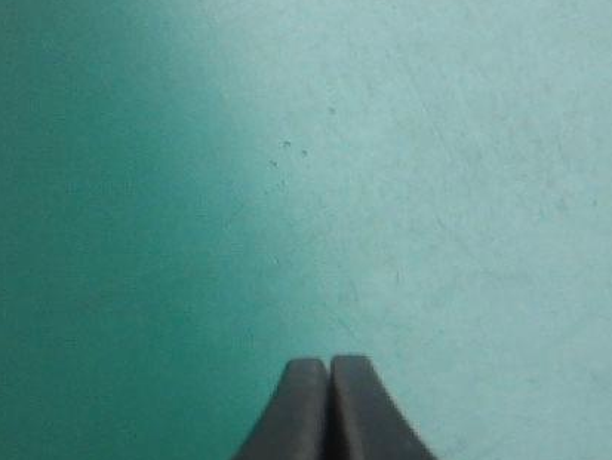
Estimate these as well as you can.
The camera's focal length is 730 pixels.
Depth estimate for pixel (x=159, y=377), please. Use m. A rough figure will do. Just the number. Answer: 0.32
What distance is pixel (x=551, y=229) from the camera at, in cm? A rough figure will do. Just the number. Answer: 33
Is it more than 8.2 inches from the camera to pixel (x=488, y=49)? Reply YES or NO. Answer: YES.
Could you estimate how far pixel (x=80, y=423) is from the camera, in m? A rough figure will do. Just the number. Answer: 0.32
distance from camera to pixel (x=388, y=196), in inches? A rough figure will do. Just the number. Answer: 13
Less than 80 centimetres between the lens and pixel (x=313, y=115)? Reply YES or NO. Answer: YES.
